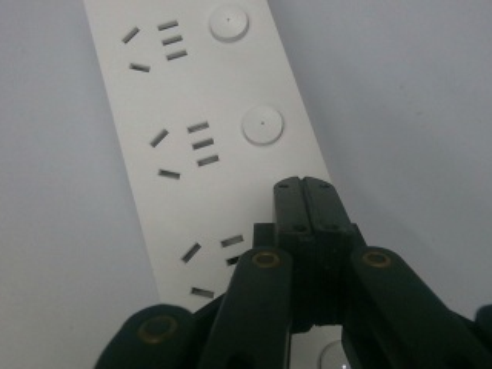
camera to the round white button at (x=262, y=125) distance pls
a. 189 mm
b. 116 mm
b
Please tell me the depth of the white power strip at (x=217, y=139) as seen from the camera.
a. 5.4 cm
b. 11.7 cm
b
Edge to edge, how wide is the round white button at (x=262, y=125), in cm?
1.4 cm
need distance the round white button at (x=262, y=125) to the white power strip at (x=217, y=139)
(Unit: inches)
0.6 in
